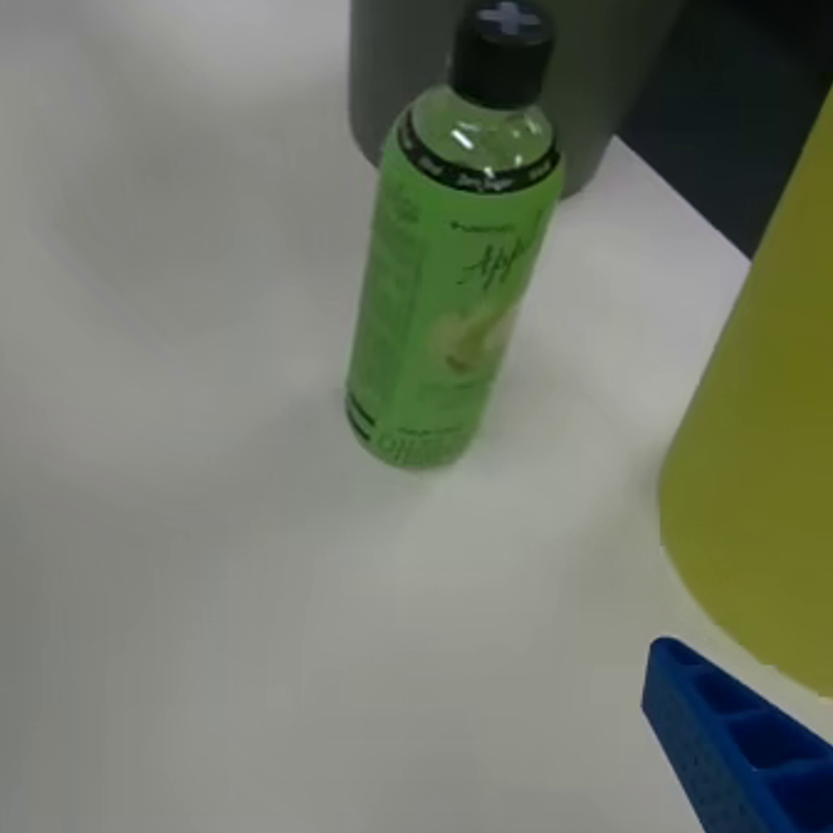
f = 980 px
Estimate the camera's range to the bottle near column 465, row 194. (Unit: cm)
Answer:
The depth is 31.4 cm.
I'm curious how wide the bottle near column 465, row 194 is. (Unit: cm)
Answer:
Looks like 5.9 cm.
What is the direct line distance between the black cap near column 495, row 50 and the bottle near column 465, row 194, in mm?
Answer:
Around 46 mm.
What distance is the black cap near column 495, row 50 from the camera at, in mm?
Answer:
I'd say 288 mm.
